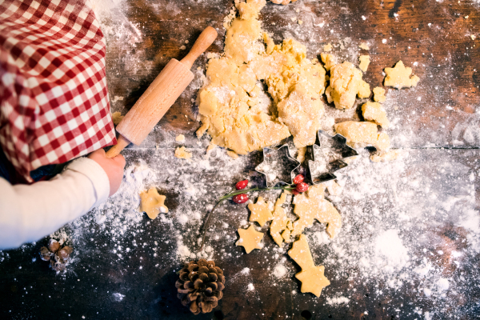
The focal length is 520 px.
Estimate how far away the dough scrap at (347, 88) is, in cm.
73.5
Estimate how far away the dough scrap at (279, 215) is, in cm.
74.9
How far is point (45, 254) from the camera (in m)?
0.747
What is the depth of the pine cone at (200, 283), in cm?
71.3
